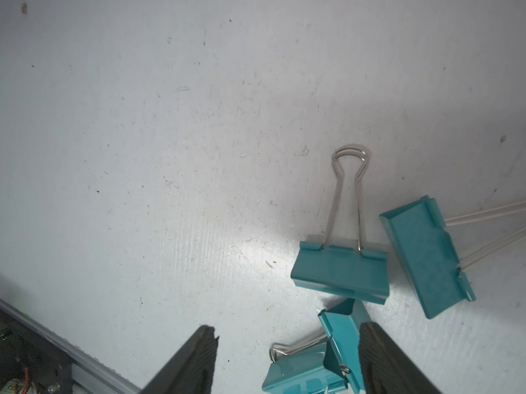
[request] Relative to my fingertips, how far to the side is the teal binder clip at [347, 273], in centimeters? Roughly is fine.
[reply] right: 4
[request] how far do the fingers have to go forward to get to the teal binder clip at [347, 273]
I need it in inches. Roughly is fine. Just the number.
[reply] 1
